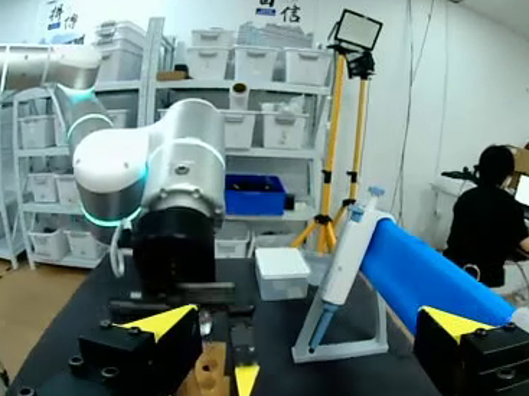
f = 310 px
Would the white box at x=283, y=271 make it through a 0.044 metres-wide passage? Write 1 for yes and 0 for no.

0

